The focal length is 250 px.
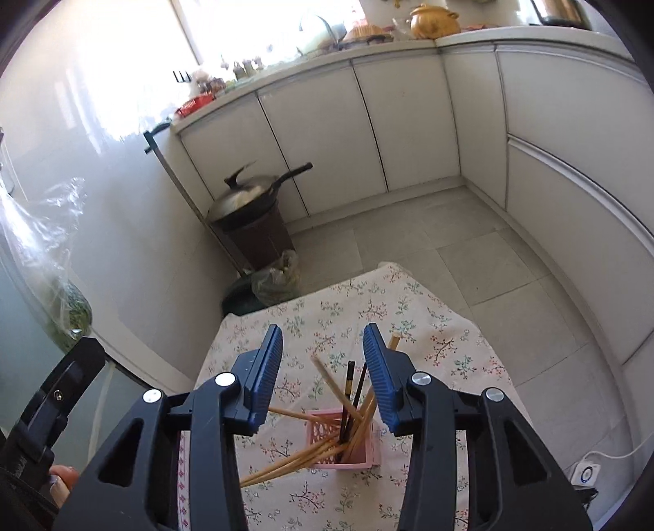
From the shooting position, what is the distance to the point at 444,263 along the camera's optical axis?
84.5 centimetres

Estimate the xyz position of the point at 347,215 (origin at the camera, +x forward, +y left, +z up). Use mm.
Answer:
(1240, -122, 272)

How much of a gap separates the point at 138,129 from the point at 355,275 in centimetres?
101.4

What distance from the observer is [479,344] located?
35.1 centimetres

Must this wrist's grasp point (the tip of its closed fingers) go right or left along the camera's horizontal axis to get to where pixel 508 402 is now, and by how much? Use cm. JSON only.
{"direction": "right", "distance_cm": 6.0}

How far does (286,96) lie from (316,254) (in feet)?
2.306

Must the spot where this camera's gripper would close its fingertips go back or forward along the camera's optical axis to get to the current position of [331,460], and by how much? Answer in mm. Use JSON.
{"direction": "forward", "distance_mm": 118}

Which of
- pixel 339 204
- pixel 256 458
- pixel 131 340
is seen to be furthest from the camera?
pixel 339 204

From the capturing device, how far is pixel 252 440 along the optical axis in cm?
35.1

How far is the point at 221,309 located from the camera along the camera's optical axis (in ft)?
3.193

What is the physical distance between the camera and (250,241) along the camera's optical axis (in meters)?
0.961

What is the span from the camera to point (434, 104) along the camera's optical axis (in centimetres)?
84.8

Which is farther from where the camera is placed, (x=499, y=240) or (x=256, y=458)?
(x=499, y=240)

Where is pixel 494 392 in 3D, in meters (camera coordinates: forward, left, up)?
(0.064, -0.059, -0.042)

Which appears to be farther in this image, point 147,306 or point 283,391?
point 147,306

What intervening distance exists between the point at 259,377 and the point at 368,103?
3.559ft

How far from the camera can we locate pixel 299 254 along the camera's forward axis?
1170mm

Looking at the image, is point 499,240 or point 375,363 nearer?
point 375,363

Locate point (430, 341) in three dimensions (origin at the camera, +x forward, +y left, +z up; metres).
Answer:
(0.385, -0.180, -0.119)

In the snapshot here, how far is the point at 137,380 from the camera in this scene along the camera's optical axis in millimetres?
384

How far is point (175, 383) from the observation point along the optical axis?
18.96 inches

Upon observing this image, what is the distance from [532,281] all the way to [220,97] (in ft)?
4.473

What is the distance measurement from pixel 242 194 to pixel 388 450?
86.6 cm

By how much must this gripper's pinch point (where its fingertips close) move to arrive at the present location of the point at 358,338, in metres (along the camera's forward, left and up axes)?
(0.311, -0.063, -0.086)

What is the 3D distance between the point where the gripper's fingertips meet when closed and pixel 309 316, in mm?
386

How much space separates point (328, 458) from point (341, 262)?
0.836 m

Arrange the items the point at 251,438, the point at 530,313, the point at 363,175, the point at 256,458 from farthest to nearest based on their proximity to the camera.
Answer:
the point at 363,175 → the point at 530,313 → the point at 251,438 → the point at 256,458
